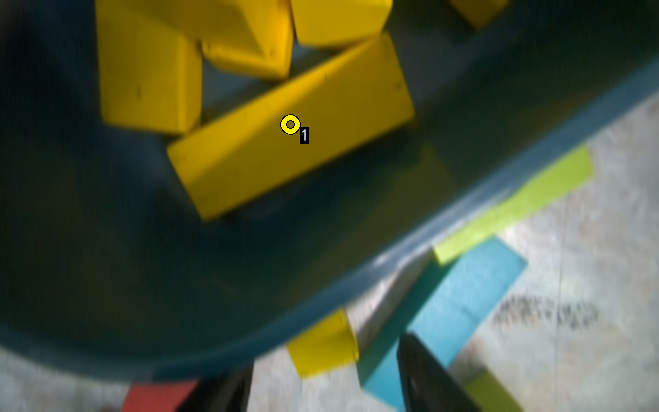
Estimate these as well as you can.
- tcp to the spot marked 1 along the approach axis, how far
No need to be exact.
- 3 cm
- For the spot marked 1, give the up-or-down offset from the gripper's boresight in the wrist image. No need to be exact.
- 7 cm up
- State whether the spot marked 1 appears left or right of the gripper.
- Left
